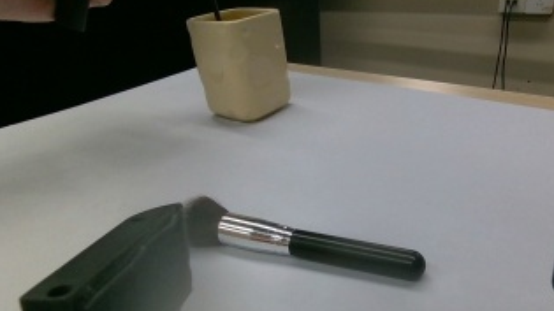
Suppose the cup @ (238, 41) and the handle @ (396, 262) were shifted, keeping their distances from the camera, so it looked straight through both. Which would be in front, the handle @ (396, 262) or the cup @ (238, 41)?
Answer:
the handle
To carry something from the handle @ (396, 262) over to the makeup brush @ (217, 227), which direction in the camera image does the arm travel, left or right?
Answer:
left
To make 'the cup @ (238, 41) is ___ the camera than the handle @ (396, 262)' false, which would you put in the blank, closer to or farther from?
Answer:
closer to
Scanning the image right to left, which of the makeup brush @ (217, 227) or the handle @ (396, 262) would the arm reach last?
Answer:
the makeup brush
